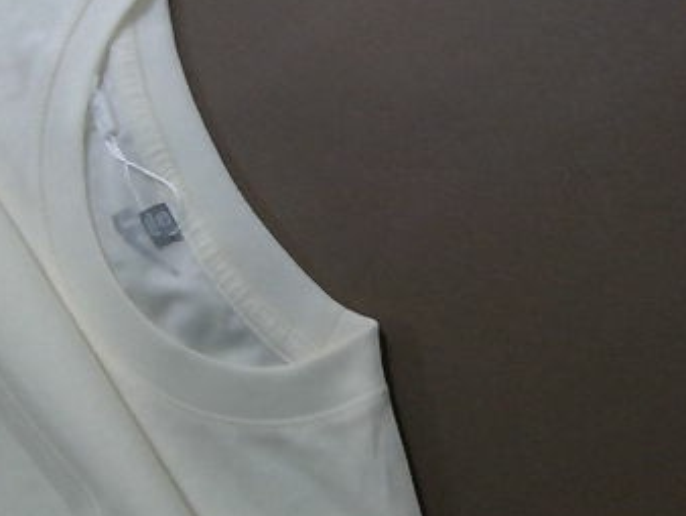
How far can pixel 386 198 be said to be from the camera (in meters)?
0.34

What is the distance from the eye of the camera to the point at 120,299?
37.4cm

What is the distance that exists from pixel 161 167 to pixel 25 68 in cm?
8.0

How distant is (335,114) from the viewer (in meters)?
0.35

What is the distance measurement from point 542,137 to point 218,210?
0.412 feet

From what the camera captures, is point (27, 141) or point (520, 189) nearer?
point (520, 189)

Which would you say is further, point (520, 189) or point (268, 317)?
point (268, 317)

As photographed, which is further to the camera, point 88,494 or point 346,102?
point 88,494

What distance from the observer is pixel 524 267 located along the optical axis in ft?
1.05

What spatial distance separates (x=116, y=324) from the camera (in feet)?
1.23

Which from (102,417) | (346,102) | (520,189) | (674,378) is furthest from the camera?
(102,417)

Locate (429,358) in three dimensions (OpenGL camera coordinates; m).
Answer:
(0.030, -0.035, -0.330)

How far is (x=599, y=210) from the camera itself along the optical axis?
31.1 cm

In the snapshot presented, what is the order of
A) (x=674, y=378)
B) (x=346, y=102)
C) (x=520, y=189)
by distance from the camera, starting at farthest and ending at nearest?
(x=346, y=102)
(x=520, y=189)
(x=674, y=378)

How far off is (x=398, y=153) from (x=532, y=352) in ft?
0.28

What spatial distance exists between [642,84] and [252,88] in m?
0.15

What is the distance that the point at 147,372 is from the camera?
1.206 ft

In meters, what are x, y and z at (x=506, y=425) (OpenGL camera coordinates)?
(0.055, -0.056, -0.319)

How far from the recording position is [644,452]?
30.2 centimetres

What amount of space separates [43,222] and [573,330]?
21.4 centimetres

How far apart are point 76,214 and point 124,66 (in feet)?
0.20

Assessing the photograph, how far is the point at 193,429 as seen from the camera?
35.9 cm

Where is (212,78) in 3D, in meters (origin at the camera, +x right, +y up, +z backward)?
(-0.051, 0.071, -0.368)
